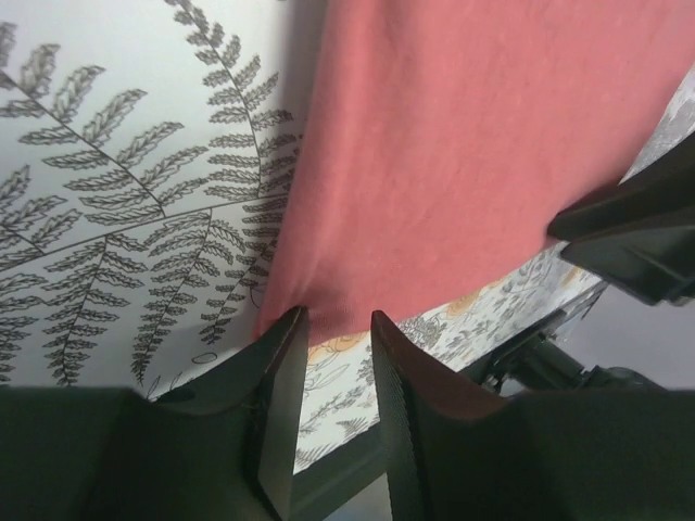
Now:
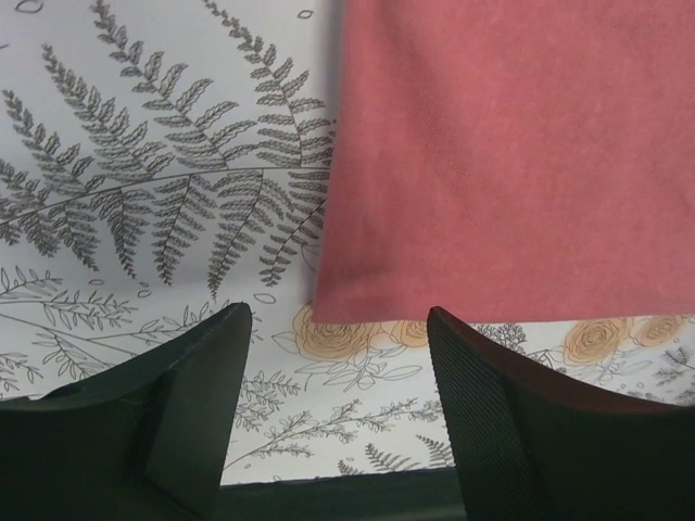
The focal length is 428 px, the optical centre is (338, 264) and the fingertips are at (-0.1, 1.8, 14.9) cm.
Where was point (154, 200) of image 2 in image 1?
[46, 284]
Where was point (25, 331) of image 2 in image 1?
out of view
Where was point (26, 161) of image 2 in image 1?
out of view
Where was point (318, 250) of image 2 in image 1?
[266, 286]
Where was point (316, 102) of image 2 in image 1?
[283, 114]
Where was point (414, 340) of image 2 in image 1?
[346, 343]
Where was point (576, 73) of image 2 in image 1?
[510, 71]
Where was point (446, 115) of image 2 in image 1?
[414, 122]
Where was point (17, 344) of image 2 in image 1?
out of view
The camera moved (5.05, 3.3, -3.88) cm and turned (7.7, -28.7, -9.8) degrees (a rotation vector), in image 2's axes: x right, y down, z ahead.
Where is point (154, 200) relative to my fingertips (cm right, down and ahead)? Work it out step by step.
Same point in image 1: (46, 284)
Lens distortion: small
With the camera's turn undone = (46, 284) rotated by (-7.7, 28.7, 9.8) degrees = (290, 309)
Parallax in x = 290 - 154 = 136 px
Pixels from centre = 290 - 338 = -48 px
Depth = (focal length * move right - pixels from centre * move ahead) / parallax = (428 * 5.05 - (-48) * (-3.88)) / 136 = (2161.4 - 186.24) / 136 = 1975.16 / 136 = 14.5 cm
Right of the camera = (x - centre x) * depth / focal length = (154 - 338) * 14.5 / 428 = -6.2 cm
Down from the camera = (y - centre y) * depth / focal length = (200 - 264) * 14.5 / 428 = -2.2 cm
From the fingertips = (right, down, depth) - fingertips = (-6.2, -2.2, 14.5) - (-0.1, 1.8, 14.9) = (-6.1, -4.0, -0.4) cm
If I closed now, would that point be between the fingertips? no
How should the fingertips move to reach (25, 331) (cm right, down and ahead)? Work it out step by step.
Same point in image 1: out of view, so can't triangulate
Estimated depth ≈ 16.1 cm
Right of the camera ≈ -12.0 cm
Down from the camera ≈ 2.6 cm
From the fingertips = (right, down, depth) - fingertips = (-12.0, 2.6, 16.1) - (-0.1, 1.8, 14.9) = (-11.9, 0.8, 1.2) cm
If I closed now, would that point be between the fingertips? no
